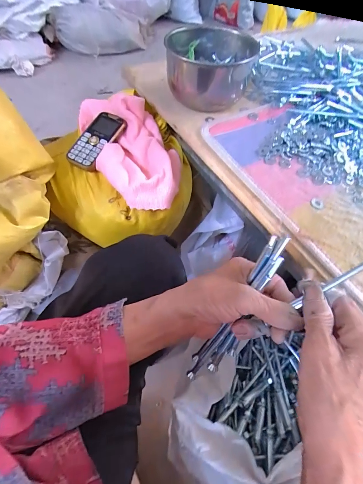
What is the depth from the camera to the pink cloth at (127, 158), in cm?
50.2
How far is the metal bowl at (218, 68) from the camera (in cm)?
57.0
